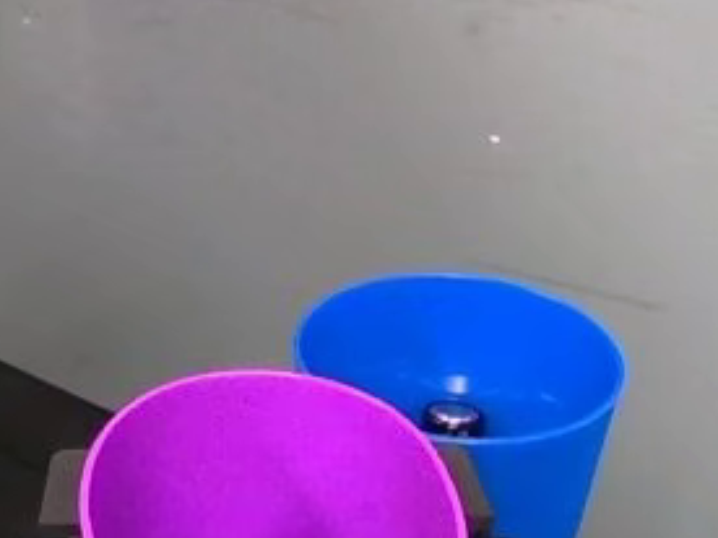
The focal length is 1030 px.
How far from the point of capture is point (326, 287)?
0.772 meters

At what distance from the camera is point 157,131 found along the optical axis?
785mm

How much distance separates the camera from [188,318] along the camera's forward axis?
0.864m

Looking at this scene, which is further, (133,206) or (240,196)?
(133,206)

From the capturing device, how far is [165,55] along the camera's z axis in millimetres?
745

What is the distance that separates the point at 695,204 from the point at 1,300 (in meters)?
0.670

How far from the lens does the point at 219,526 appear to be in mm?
173

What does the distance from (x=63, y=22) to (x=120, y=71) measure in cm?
6.6

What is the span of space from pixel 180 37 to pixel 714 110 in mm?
361

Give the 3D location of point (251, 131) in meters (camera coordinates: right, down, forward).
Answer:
(-0.078, -0.100, 0.739)

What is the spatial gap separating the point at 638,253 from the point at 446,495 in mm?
509

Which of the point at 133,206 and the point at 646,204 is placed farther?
the point at 133,206

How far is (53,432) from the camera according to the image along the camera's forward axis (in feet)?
1.510

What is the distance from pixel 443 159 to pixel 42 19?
356 mm

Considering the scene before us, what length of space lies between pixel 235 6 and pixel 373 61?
11.0 cm

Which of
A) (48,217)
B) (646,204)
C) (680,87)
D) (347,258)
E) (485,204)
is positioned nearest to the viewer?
(680,87)

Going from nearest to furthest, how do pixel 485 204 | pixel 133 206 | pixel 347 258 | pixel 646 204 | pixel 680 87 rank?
pixel 680 87 → pixel 646 204 → pixel 485 204 → pixel 347 258 → pixel 133 206

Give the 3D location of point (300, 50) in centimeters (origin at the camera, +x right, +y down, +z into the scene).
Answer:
(-3.9, -14.8, 68.6)

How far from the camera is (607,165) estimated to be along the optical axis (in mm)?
622

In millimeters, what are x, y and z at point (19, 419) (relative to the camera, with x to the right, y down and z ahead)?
(-157, 71, 467)

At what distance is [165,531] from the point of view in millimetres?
169

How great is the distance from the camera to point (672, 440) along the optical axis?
689mm

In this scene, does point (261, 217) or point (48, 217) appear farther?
point (48, 217)
